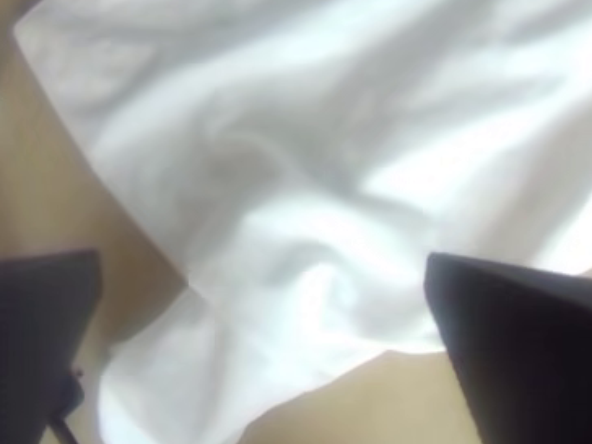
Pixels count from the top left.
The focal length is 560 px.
Q1. depth from camera for point x=80, y=117
(in centimeters) Answer in JSON.
A1. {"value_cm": 47}

Q2. closest to cam between point x=20, y=205 and point x=343, y=226? Answer in JSON.
A2. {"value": "point x=343, y=226"}

Q3. What's the z-distance of point x=129, y=306 from the camera (centimeters)? Answer in JSON.
A3. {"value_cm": 43}

Q4. From this vantage point, how far off is point x=441, y=270 (centimeters)? Answer in JSON.
A4. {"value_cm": 11}

Q5. What distance separates point x=485, y=248 from the camera (centimeters)? Answer in JSON.
A5. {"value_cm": 34}

Q6. Can you tell how far point x=535, y=238 is from the camera (centimeters)? Answer in JSON.
A6. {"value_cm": 32}

Q7. How much is the distance from point x=441, y=270 to point x=80, y=117 (centimeters)? Answer in JSON.
A7. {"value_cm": 44}

